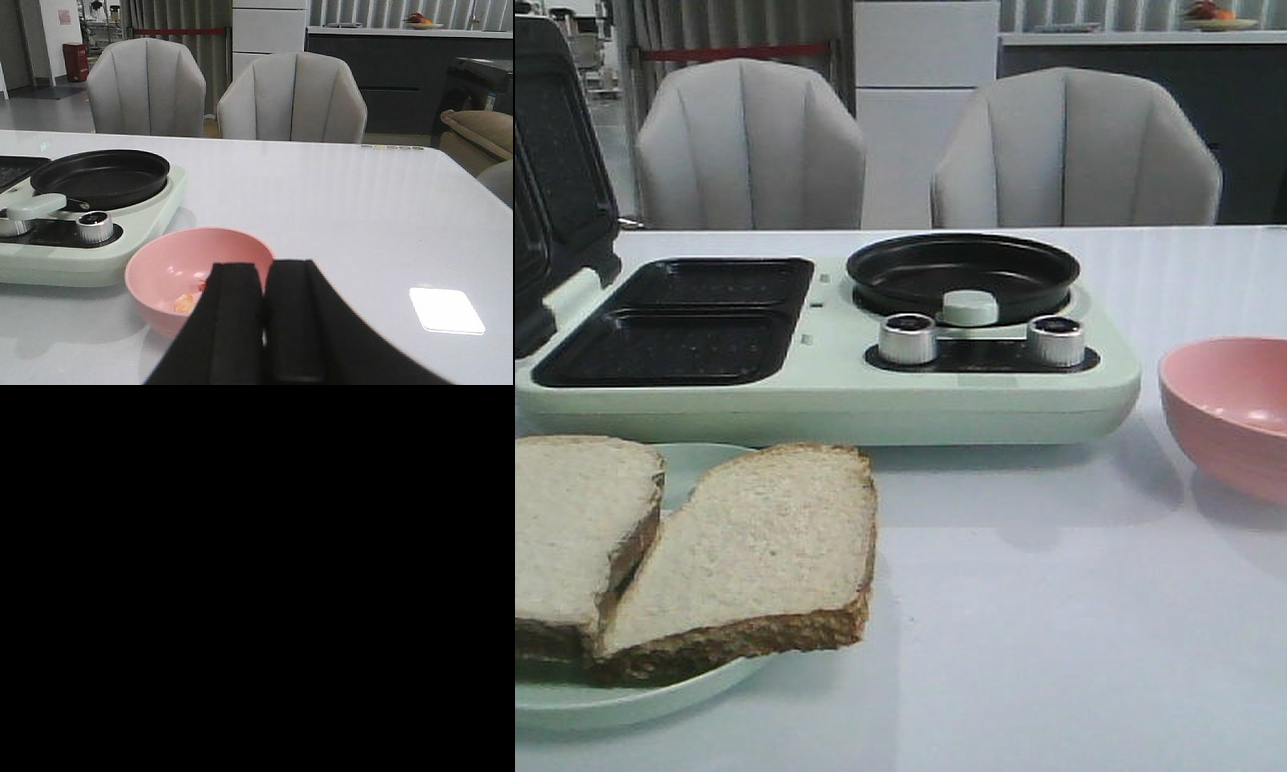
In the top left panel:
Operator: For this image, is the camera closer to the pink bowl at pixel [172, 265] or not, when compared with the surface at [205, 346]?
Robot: no
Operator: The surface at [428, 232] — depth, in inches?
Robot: 21.1 inches from the camera.
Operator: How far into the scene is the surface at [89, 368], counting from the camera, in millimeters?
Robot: About 322 millimeters.
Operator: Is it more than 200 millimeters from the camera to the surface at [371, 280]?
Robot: yes
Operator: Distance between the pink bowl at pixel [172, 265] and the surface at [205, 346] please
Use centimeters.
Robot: Estimated: 33.0 centimeters.
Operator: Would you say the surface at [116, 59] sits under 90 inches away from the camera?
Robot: yes
